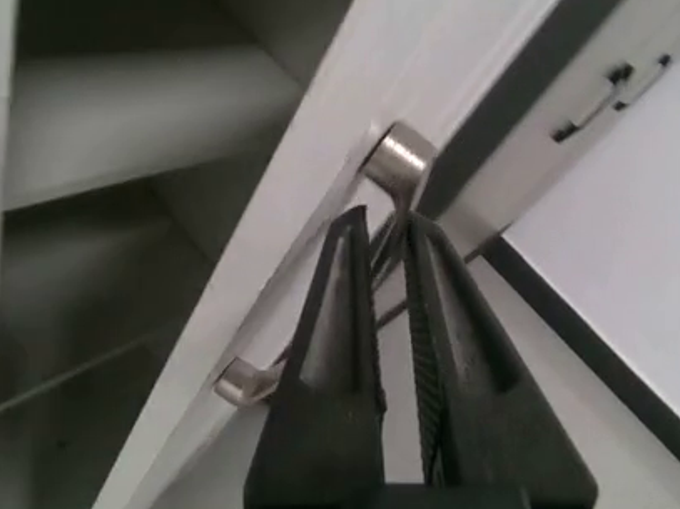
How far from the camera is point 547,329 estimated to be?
1.090 meters

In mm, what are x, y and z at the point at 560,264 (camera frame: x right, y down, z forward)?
(431, 20, 1062)

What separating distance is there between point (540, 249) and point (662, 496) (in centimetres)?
49.5

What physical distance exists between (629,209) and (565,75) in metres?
0.599

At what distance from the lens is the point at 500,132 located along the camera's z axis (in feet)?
1.542

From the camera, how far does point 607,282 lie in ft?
3.347

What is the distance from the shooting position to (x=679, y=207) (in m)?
0.915

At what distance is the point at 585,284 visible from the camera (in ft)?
3.430

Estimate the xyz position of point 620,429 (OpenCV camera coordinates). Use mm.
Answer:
(530, 333, 1019)

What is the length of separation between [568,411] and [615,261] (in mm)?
291

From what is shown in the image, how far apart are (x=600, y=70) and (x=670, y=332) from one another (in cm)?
64.6

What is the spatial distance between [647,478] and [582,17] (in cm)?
90.7

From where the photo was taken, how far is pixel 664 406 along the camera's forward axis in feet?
3.319

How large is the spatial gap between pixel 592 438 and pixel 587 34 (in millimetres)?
799

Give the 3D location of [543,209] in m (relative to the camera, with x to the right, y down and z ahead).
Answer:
(0.395, -0.088, 1.051)

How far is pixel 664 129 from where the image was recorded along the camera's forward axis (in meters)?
0.896

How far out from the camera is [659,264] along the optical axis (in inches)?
37.78

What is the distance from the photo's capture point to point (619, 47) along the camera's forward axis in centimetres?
52.1
